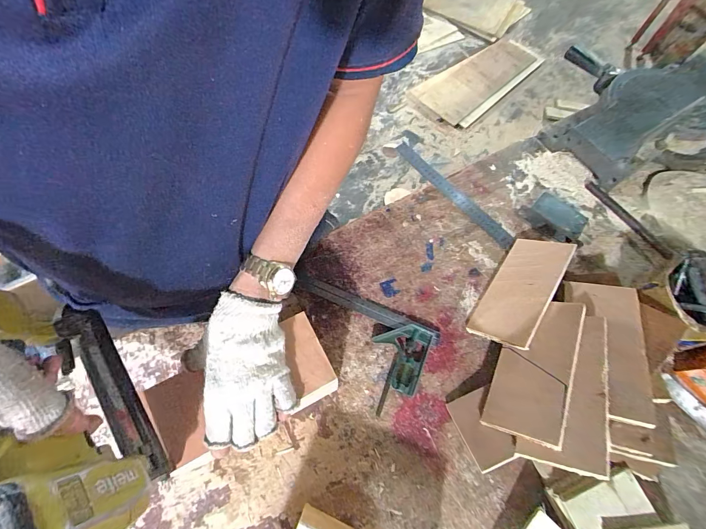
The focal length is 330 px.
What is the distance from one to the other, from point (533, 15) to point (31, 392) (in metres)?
2.90

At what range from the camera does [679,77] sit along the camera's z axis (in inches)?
32.36

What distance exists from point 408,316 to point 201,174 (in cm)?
36.6

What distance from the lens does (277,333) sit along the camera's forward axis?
1.145 ft

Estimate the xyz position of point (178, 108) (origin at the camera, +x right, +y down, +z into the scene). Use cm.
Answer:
(-10.3, -9.2, 19.7)

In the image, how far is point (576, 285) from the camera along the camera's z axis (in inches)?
19.81

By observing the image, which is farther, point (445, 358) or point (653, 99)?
point (653, 99)

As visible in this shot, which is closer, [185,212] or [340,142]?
[185,212]

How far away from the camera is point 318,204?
35.6 cm

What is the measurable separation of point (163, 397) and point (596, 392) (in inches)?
18.63

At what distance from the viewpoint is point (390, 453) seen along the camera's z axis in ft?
1.43

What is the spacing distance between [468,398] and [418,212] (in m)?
0.32

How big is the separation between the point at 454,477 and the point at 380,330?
0.21m

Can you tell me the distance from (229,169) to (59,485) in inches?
8.78

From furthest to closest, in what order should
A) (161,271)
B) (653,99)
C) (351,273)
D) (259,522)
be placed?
(653,99) > (351,273) > (259,522) > (161,271)

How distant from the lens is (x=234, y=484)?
41.5cm

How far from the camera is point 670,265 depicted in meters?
0.55

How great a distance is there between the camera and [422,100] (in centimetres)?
170.8

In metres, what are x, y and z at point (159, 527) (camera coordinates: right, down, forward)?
(-0.228, 0.309, 0.393)

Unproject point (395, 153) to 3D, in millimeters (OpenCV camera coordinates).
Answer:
(198, -510, 1540)

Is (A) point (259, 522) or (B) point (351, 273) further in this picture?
(B) point (351, 273)

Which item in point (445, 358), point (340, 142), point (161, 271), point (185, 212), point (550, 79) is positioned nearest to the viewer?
point (185, 212)

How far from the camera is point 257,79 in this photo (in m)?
0.21
